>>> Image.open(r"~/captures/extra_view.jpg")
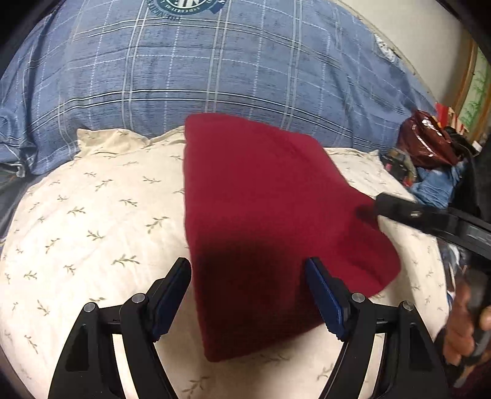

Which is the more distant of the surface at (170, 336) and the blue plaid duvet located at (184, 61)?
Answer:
blue plaid duvet located at (184, 61)
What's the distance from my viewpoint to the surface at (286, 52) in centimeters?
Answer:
27.6
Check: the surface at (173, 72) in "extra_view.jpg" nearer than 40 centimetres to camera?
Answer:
yes
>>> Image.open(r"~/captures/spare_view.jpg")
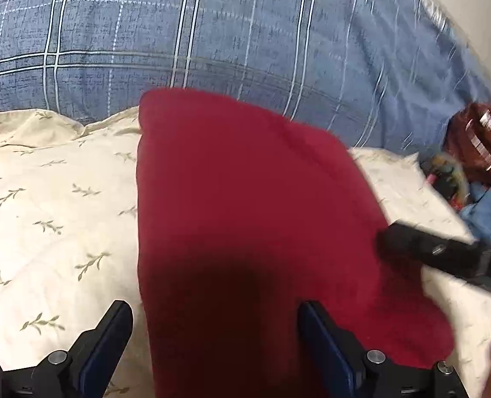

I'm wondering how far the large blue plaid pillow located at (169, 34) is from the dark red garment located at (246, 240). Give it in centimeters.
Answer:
25.7
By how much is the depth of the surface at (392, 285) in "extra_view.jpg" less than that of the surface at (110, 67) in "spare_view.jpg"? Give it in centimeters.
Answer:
6.1
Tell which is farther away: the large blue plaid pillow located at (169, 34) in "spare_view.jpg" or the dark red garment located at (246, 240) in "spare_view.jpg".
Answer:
large blue plaid pillow
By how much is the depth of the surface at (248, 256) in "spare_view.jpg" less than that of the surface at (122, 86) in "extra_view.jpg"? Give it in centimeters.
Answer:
8.7
